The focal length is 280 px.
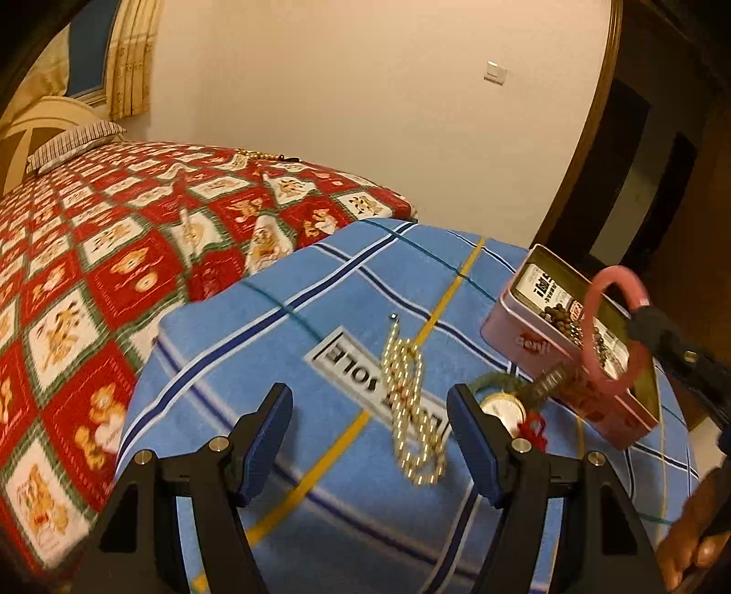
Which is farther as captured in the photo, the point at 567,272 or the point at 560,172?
the point at 560,172

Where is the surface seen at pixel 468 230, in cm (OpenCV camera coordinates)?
(48.6, -41.4, 126.9)

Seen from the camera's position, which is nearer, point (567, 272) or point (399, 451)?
point (399, 451)

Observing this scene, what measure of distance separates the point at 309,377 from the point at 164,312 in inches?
5.04

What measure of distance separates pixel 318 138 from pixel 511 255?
1334 mm

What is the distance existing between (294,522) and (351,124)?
147.2cm

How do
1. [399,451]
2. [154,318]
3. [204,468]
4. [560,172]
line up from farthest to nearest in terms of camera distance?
[560,172] > [154,318] > [399,451] > [204,468]

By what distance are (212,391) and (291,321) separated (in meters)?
0.065

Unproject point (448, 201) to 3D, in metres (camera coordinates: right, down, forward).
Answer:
(0.381, -0.541, 1.225)

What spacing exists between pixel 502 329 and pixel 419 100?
4.065 feet

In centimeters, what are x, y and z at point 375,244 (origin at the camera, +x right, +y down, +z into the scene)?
(0.7, -6.5, 25.5)

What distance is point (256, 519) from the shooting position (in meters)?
0.090

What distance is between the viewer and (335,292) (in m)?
0.200

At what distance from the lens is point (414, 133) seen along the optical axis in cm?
107.7

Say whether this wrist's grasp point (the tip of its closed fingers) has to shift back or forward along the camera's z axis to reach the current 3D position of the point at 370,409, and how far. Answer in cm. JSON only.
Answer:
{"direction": "forward", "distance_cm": 2.0}

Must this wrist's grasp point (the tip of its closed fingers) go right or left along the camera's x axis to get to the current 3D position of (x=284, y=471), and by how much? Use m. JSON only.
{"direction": "left", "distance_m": 0.037}

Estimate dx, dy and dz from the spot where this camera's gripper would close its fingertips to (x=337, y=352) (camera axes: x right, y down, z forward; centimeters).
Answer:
(-1.8, -1.3, 3.9)

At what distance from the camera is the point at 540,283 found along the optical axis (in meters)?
0.286

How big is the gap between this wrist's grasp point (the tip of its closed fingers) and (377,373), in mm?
41

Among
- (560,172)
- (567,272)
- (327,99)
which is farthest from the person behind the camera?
(327,99)

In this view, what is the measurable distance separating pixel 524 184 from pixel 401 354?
1234 millimetres

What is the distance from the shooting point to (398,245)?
26.7 cm

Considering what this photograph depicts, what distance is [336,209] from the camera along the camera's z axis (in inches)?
13.57

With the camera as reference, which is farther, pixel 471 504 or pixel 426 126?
pixel 426 126

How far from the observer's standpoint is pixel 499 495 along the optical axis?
59mm

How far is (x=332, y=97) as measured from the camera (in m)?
1.080

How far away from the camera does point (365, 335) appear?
0.186 m
